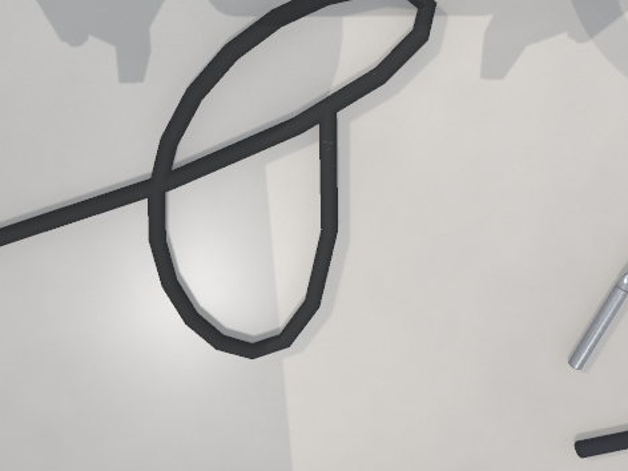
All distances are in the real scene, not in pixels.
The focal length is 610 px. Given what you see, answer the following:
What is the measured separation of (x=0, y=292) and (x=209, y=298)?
6.8 centimetres

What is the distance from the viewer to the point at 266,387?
0.214 m

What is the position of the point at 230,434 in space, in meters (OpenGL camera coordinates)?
(-0.030, -0.071, -0.220)

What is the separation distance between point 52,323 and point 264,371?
0.238ft

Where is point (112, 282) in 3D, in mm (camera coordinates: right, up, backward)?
(-66, -15, -198)

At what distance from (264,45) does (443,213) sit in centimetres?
7.7

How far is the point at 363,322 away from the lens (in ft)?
0.683

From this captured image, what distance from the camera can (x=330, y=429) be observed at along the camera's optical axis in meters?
0.222

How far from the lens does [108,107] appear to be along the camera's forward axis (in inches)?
7.06

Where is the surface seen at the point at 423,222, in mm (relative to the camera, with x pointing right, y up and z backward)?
(35, 4, -197)

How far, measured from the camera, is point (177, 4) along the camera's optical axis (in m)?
0.171

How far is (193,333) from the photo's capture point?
0.206 meters

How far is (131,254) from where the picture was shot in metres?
0.195

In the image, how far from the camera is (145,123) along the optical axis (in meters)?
0.181

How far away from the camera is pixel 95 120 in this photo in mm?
180
